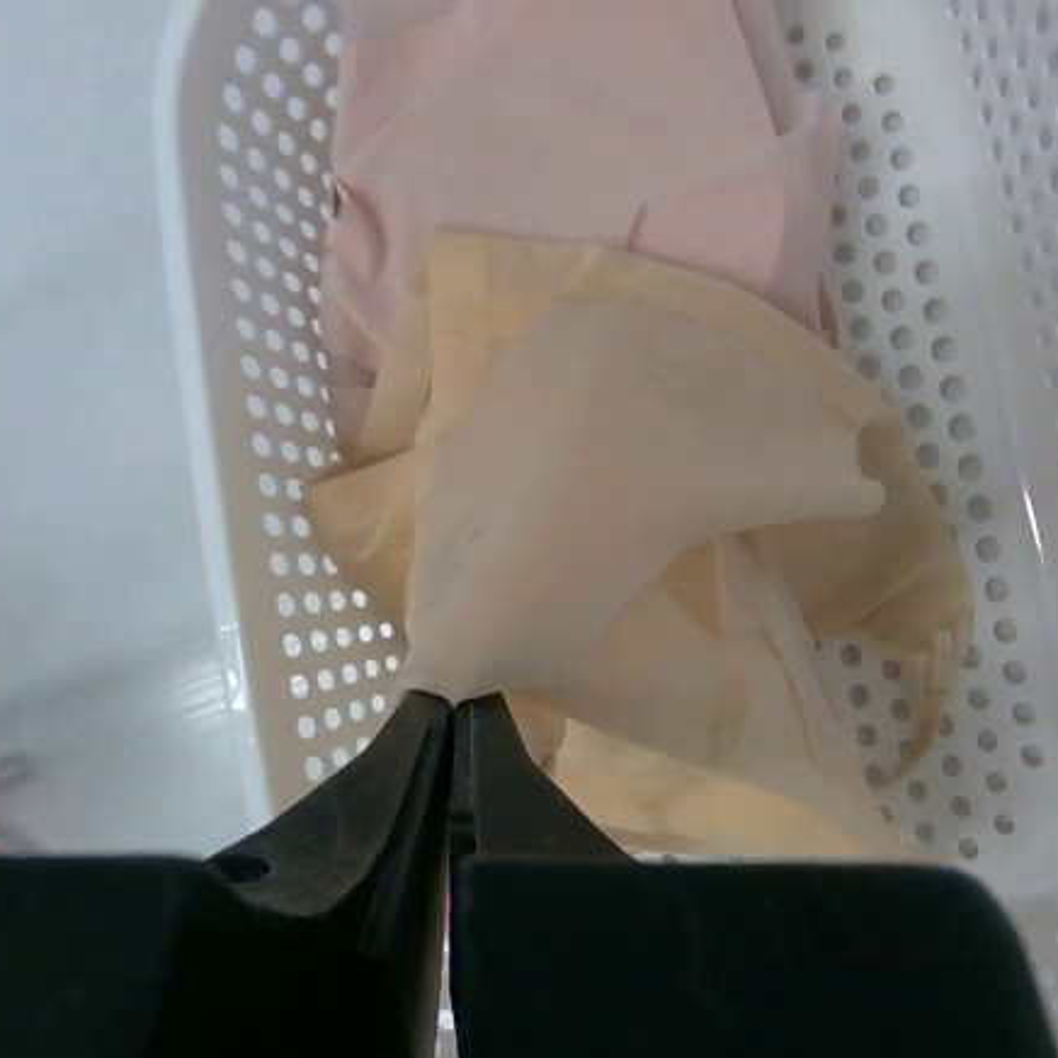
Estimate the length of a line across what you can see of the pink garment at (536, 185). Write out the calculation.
Actual size: about 14.0 cm
Edges: (338, 185), (831, 185)
Size in pixels = 831 - 338 = 493 px
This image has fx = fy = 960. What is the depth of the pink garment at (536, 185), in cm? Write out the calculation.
Depth = focal length * actual size / size in pixels = 960 * 14.0 / 493 = 27.3 cm
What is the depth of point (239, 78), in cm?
27.1
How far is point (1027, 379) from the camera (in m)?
0.27
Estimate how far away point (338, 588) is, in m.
0.29
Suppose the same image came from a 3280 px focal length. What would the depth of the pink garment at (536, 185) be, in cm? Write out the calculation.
Depth = focal length * actual size / size in pixels = 3280 * 14.0 / 493 = 93.1 cm
